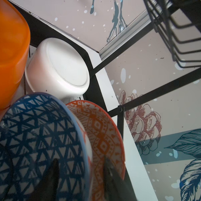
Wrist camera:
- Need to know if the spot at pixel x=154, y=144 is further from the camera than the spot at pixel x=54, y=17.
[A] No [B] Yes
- [B] Yes
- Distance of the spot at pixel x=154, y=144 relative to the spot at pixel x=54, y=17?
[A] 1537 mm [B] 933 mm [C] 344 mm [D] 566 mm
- [D] 566 mm
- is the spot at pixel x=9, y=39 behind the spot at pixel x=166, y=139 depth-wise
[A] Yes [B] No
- [B] No
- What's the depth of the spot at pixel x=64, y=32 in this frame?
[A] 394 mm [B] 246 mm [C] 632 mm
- [A] 394 mm
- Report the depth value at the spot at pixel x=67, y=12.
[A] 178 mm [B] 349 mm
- [B] 349 mm
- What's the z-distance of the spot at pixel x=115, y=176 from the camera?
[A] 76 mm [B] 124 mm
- [A] 76 mm
